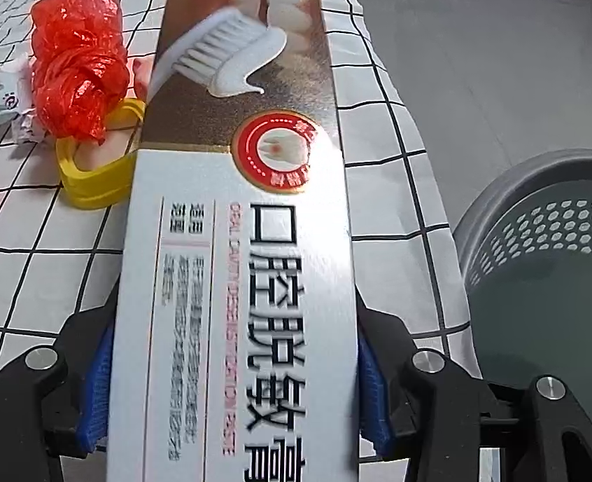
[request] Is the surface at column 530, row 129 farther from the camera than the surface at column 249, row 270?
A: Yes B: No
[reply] A: Yes
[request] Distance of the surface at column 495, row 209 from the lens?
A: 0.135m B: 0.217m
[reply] B: 0.217m
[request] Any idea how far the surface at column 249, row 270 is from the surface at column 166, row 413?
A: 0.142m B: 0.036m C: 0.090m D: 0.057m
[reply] B: 0.036m
